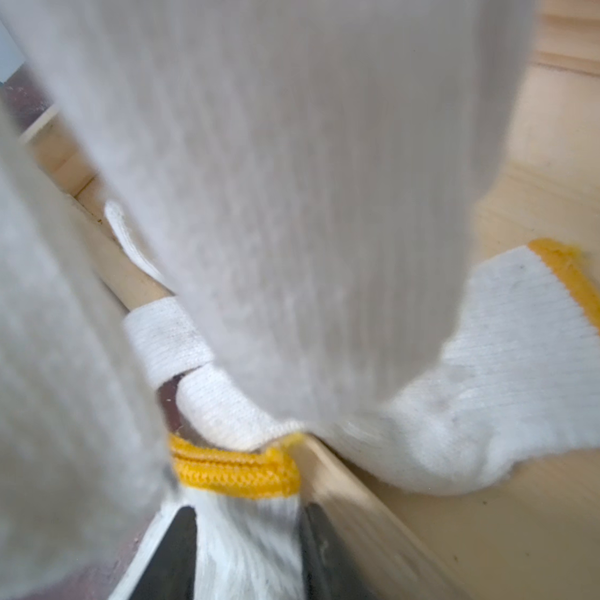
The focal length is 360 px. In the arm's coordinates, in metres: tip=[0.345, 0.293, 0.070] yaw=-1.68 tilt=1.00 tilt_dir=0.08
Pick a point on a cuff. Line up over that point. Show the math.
Cuff: pixel (232, 475)
Where the gripper would land: (258, 524)
Gap right in the image ≈ -0.005 m
Gap up in the image ≈ 0.011 m
Image right, in the arm's axes = (cos(yaw), sin(yaw)) = (cos(-1.68), sin(-1.68)) = (-0.109, -0.994)
Image up, in the arm's axes = (-sin(yaw), cos(yaw)) = (0.994, -0.109)
Move = gap right × image right + gap up × image up = -0.005 × (-0.109, -0.994) + 0.011 × (0.994, -0.109) = (0.011, 0.004) m
Goal = tip + move = (0.345, 0.293) + (0.011, 0.004) = (0.356, 0.297) m
Length of the move = √(0.011² + 0.004²) = 0.012 m
Lined up to begin with (within 0.02 m)? 0.012 < 0.02, so yes
